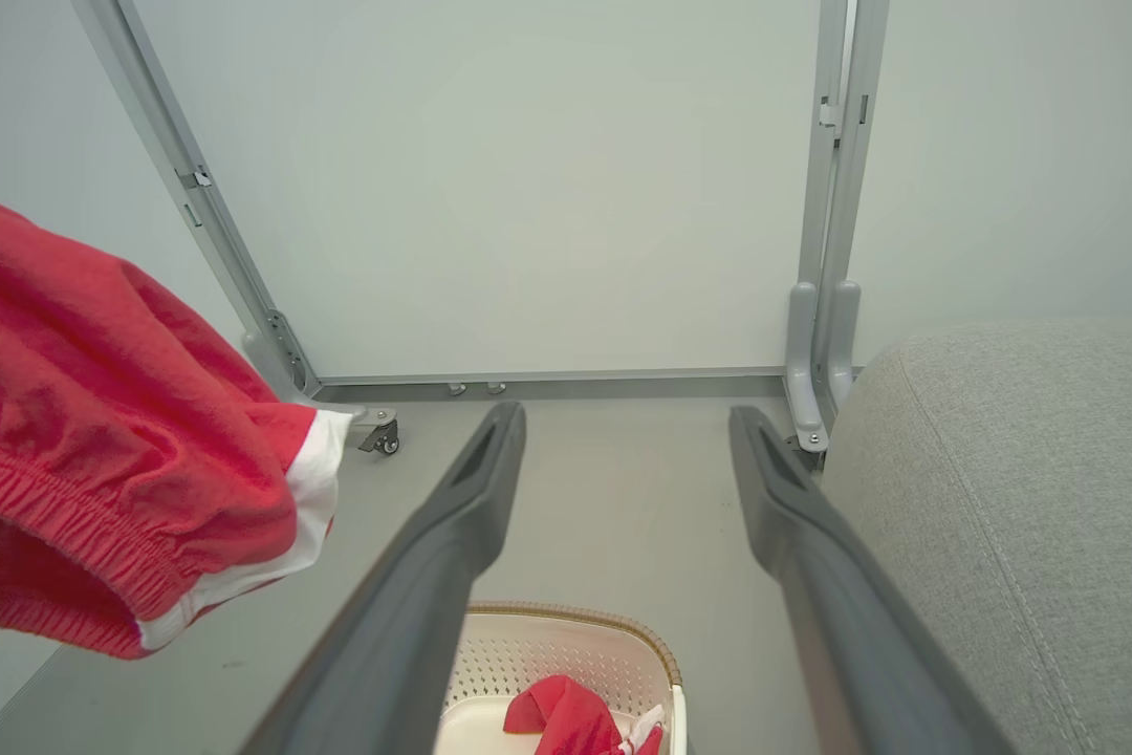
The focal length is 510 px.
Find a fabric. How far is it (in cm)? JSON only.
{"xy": [138, 478], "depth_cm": 16.9}
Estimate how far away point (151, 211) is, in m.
0.706
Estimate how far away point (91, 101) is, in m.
0.626
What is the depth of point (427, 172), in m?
0.794
